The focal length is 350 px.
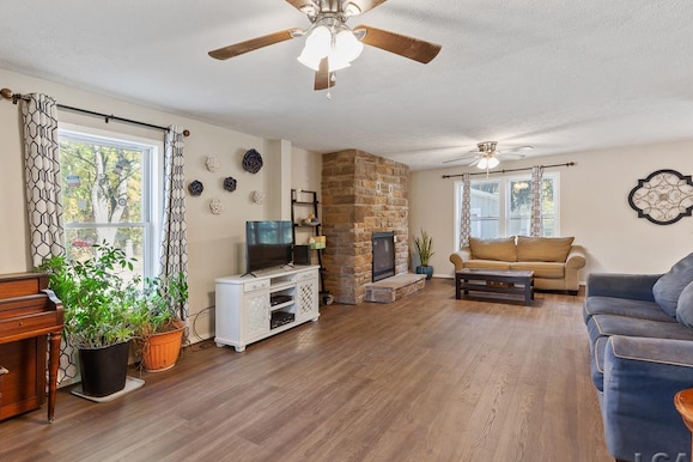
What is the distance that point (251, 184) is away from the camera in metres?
4.30

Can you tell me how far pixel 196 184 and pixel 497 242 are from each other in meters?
5.18

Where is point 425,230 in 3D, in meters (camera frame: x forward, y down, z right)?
(7.56, -0.02, 1.67)

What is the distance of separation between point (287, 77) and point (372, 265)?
146 inches

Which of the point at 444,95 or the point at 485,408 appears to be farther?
the point at 444,95

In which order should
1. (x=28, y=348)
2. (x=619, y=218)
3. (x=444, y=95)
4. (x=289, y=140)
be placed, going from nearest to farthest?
(x=28, y=348), (x=444, y=95), (x=289, y=140), (x=619, y=218)

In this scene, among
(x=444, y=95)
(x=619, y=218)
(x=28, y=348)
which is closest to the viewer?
(x=28, y=348)

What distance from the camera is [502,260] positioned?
6336 millimetres

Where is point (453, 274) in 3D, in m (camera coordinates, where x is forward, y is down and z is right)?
(7.35, 0.89, 2.18)

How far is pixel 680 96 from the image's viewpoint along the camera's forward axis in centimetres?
317

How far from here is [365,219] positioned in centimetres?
547

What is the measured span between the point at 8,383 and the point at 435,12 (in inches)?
133

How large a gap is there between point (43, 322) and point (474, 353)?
3281mm

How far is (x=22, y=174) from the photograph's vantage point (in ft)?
8.04

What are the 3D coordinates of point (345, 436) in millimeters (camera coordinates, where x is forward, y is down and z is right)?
(2037, 1172, -9)

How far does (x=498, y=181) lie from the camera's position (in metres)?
6.84

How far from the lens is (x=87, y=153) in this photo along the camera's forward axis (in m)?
2.91

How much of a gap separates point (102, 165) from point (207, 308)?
5.63 ft

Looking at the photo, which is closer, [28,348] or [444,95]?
[28,348]

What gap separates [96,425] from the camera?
213 centimetres

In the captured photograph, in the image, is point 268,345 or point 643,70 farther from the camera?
point 268,345

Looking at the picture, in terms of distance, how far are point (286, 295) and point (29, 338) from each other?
7.79 ft

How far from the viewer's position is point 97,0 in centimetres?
167
